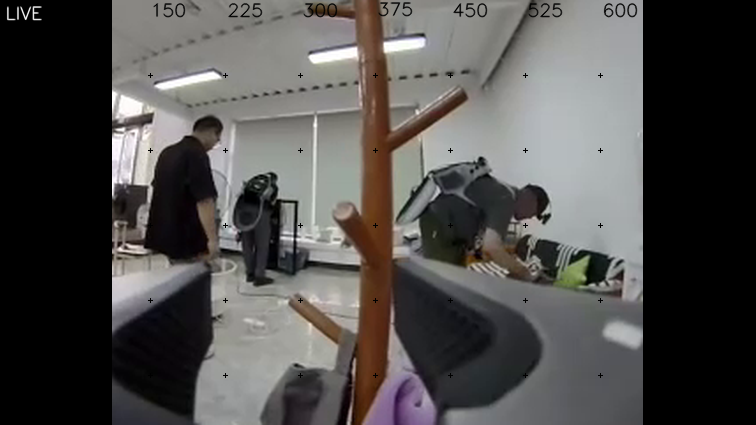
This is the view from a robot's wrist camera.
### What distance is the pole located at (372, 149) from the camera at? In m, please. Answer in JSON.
{"answer_m": 0.26}

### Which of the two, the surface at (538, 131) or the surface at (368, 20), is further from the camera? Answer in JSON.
{"answer": "surface at (538, 131)"}

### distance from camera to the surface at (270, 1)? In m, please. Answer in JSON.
{"answer_m": 1.68}

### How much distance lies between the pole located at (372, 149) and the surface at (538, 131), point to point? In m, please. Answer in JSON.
{"answer_m": 2.73}

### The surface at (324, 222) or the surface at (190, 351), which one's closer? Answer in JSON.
{"answer": "surface at (190, 351)"}

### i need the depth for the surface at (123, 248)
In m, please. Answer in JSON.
{"answer_m": 1.97}

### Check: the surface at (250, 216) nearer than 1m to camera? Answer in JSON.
{"answer": false}

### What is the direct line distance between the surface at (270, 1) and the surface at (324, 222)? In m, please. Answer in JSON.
{"answer_m": 3.21}

